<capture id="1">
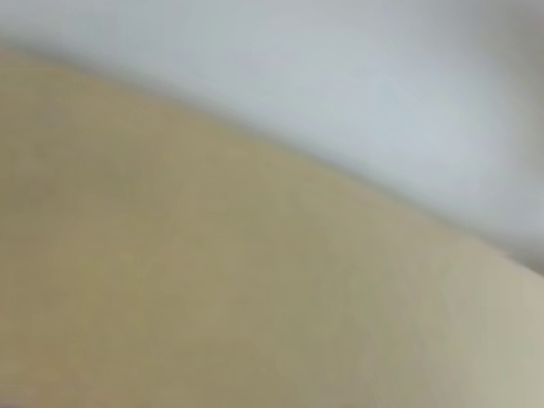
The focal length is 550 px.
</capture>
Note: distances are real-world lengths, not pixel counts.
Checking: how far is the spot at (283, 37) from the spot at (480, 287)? Just about 15 inches.
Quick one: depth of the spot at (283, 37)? It's about 26 inches away.
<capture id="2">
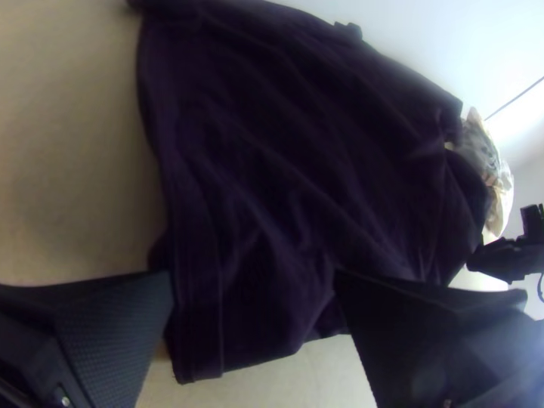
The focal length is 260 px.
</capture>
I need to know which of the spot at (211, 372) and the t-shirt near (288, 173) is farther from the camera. Probably the t-shirt near (288, 173).
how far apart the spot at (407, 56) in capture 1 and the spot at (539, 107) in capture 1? Around 8 inches.
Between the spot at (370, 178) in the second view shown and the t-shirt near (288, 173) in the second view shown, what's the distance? It's about 4 inches.
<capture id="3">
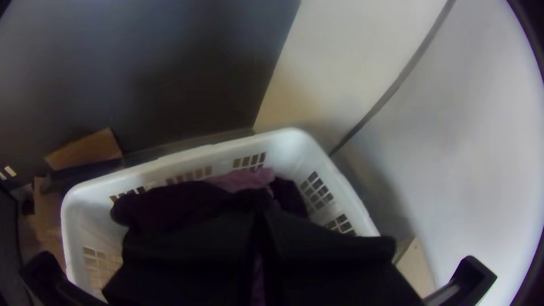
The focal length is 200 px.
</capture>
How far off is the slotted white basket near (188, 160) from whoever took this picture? It's roughly 14 inches from the lens.
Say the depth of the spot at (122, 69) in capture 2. Around 6 inches.
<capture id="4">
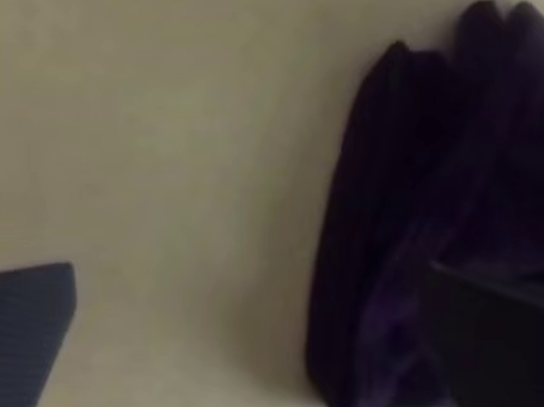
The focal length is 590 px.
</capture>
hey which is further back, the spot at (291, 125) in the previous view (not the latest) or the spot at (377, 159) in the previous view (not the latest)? The spot at (291, 125) in the previous view (not the latest), it's more distant.
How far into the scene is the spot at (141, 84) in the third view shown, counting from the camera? Depth: 29 inches.
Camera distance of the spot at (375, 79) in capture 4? Roughly 11 inches.
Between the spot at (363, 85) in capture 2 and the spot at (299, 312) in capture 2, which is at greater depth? The more distant is the spot at (363, 85) in capture 2.
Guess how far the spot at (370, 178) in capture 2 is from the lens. The camera is 10 inches from the spot at (370, 178) in capture 2.
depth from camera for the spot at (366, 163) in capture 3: Its depth is about 25 inches.
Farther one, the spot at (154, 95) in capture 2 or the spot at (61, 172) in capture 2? The spot at (154, 95) in capture 2 is farther.
